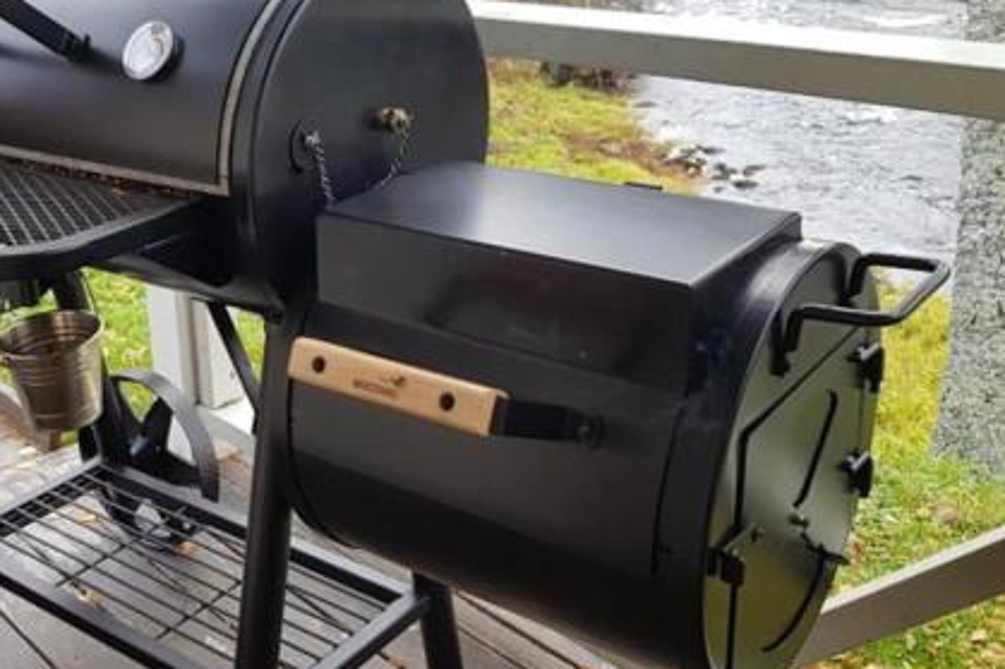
**Which is closer: the firebox lid located at (574, 221), the metal bucket located at (56, 368)? Return JSON.**
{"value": "firebox lid"}

**In three-dimensional space, how far apart are the grill lid located at (58, 13) and the metal bucket located at (56, 368) (metres)? Return JSON.**
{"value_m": 0.50}

**depth of the barrel cooking chamber
Measure in metres. Return JSON.**
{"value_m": 1.83}

**How far away from the viewer does the grill lid located at (58, 13) sit (metres)? Return JSON.**
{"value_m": 1.97}

**Next, the distance between the firebox lid located at (574, 221) and the barrel cooking chamber located at (195, 89). Measure in metres. Return JSON.**
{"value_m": 0.41}

**From where this photo was taken, how far away is pixel (195, 380) (metres)? Return JSON.**
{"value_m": 2.99}

**Range to pixel (217, 212) (metres)? Return JSON.**
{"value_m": 1.86}

**What's the depth to pixel (137, 17) (metres)? Return JSON.**
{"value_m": 1.91}

